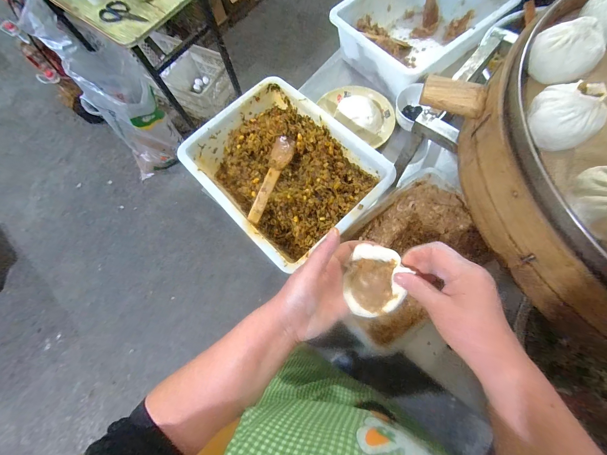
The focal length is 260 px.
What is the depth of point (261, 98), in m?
0.482
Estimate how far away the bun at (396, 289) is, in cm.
33.2
